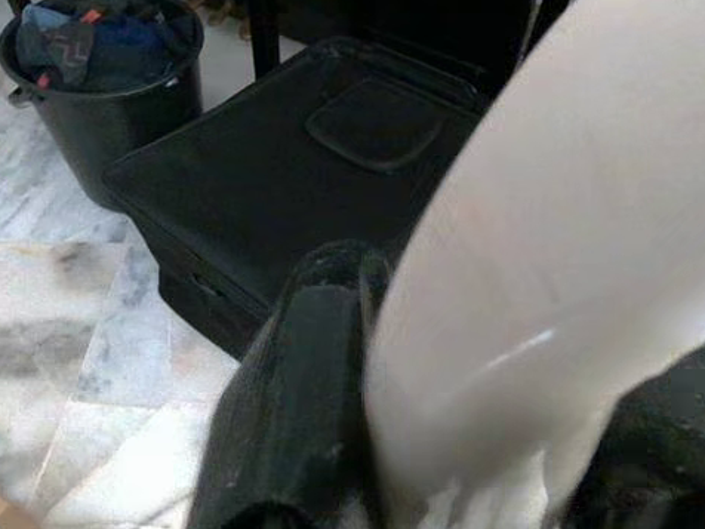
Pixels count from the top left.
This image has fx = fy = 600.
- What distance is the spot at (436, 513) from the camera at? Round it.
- About 0.06 m from the camera.
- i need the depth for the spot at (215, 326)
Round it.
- Approximately 0.83 m.
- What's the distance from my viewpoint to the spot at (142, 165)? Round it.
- Somewhere near 0.78 m.
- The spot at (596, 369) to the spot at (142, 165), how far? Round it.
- They're about 0.78 m apart.
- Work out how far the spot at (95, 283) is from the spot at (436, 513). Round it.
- roughly 0.99 m
